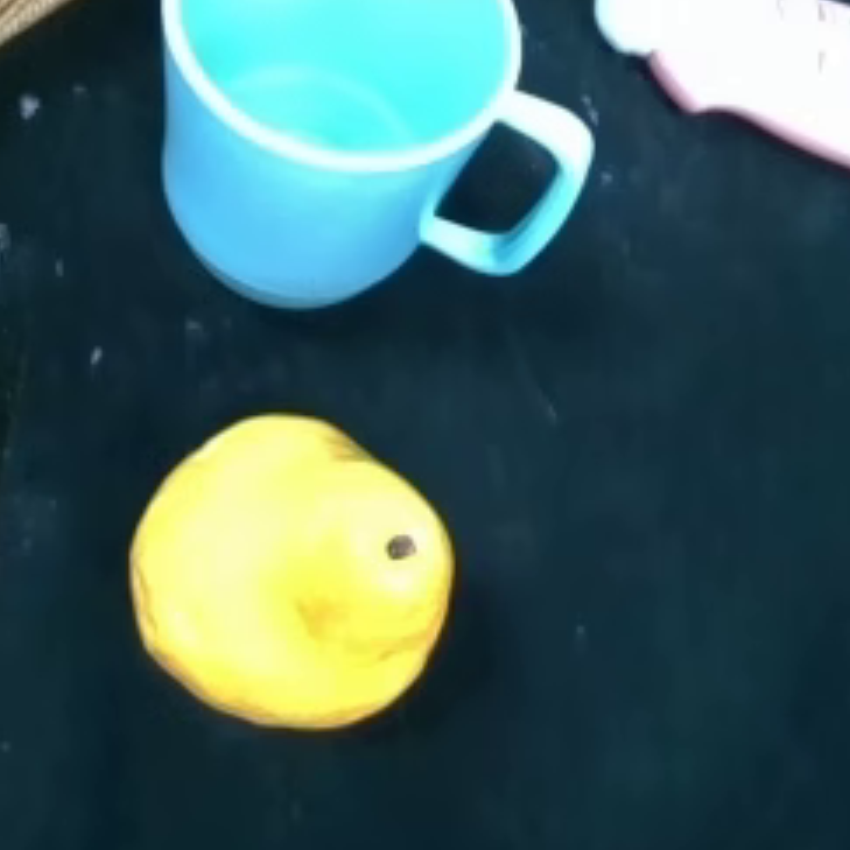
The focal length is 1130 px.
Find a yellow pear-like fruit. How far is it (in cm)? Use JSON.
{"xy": [288, 550], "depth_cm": 22.7}
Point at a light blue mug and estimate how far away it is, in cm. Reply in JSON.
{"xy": [337, 5], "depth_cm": 29.6}
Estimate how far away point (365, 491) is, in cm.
22.3
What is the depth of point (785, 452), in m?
0.33
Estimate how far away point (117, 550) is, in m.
0.28
